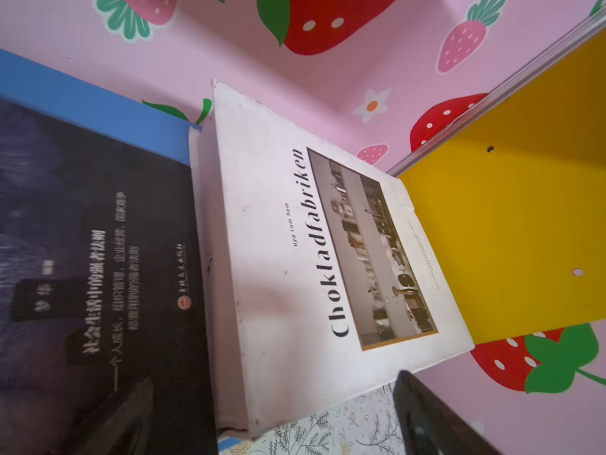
Q: At what distance from the camera does the black book at (60, 236) appear?
A: 9cm
Q: At what distance from the camera does the white book at (296, 256) appear?
A: 14cm
Q: Camera distance of the point at (199, 173)?
A: 16cm
Q: Taking the point at (474, 70) as the reference, how far behind it is the point at (421, 129) in depth?
A: 9cm
Q: How far away from the viewer does the point at (178, 254) sit?
A: 12cm
Q: Determine whether the point at (462, 60) is located at a distance greater than 20cm from the camera.
A: Yes
